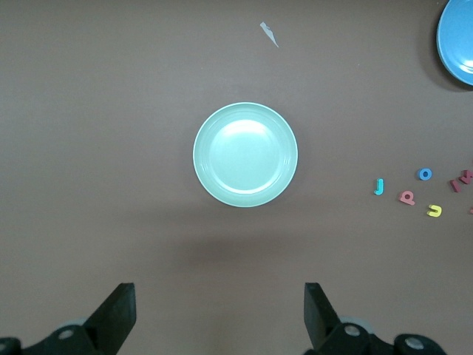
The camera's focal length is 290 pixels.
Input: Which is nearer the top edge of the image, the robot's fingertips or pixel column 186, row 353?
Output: The robot's fingertips are nearer the top of the image than pixel column 186, row 353.
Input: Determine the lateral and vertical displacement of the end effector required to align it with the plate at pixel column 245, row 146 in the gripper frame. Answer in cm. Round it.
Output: The alignment correction needed for the plate at pixel column 245, row 146 in the gripper's frame is 2 centimetres to the right and 9 centimetres up.
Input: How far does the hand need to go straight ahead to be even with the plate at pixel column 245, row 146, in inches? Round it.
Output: I'd say 16 inches.
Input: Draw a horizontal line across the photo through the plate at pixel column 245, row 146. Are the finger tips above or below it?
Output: The finger tips appear below the plate at pixel column 245, row 146 in the photo.
